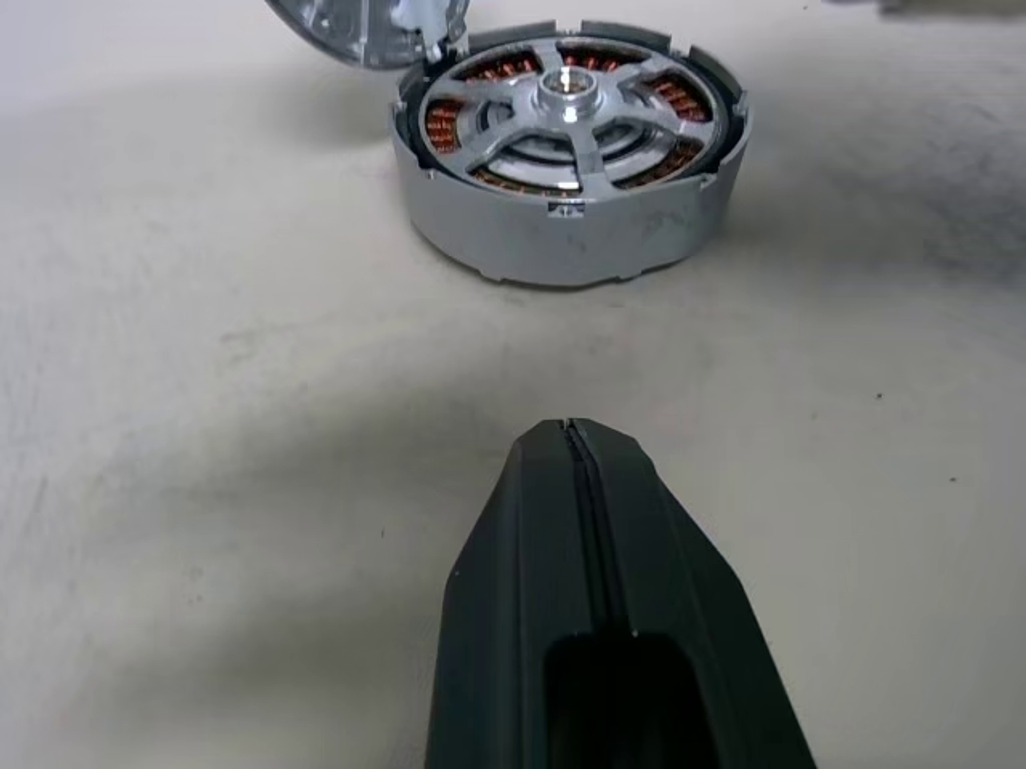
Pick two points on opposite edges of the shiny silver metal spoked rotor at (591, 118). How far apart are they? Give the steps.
Physical span ≈ 8.1 cm
Opposite edges: (425, 95), (722, 137)
Span in the image = √((722 − 425)² + (137 − 95)²) = 300 px
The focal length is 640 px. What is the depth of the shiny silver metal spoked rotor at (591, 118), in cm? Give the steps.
Depth = focal length × physical span / span in the image = 640 × 8.1 / 300 = 17.3 cm
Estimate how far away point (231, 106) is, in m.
0.225
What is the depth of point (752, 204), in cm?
18.4
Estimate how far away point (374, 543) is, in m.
0.120
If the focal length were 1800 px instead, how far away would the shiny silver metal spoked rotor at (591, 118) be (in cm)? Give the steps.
Depth = focal length × physical span / span in the image = 1800 × 8.1 / 300 = 48.6 cm
